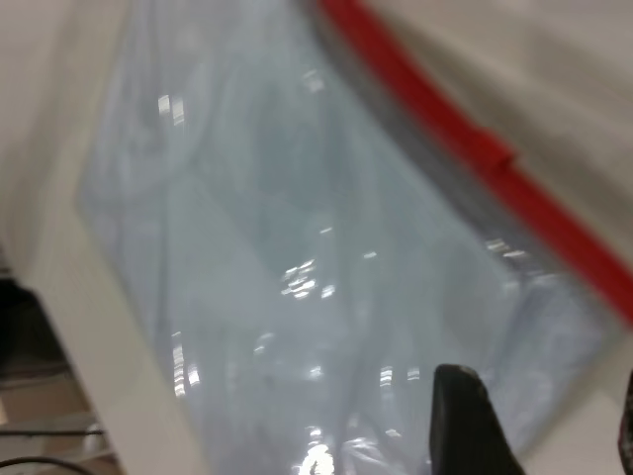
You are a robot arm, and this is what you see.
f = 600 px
What distance is pixel column 127, row 127 from the camera at, in cm? Number only. -> 37.8
pixel column 220, row 440 further from lens than pixel column 147, row 191 -> no
I'd like to know how much farther pixel column 188, row 425 is than pixel column 448, row 177 from where the camera is. Answer in cm. Number only. -> 13.1
